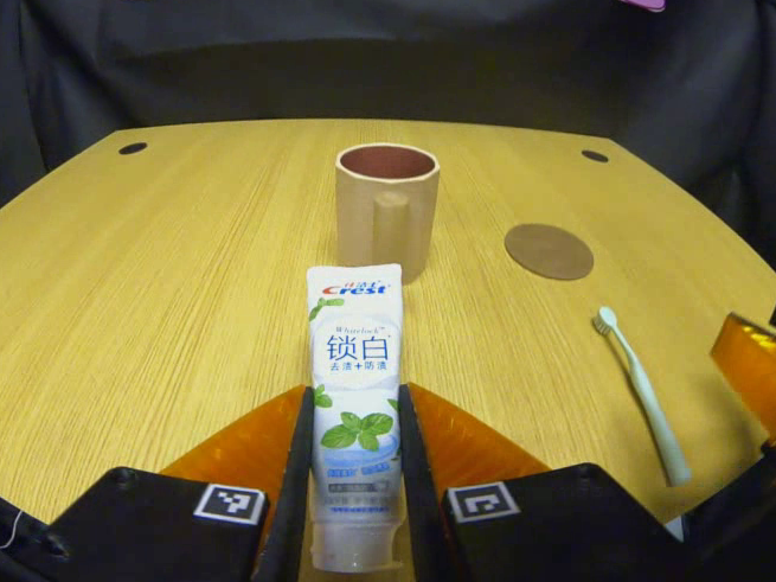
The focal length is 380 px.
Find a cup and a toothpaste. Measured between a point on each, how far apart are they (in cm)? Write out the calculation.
Cup: at (380, 226), depth: about 23.9 cm
Toothpaste: at (354, 292), depth: about 14.3 cm
Difference in the image plane: about 3.6 cm
Depth difference = 23.9 - 14.3 = 9.6 cm
Total distance = sqrt(difference in the image plane^2 + depth difference^2) = sqrt(3.6^2 + 9.6^2) = 10.3 cm
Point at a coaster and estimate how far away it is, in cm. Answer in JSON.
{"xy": [544, 247], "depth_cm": 31.6}
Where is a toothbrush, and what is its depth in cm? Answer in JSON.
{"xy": [607, 324], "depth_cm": 22.0}
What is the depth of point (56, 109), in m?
0.580
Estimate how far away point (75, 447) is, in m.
0.138
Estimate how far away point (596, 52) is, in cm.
53.5
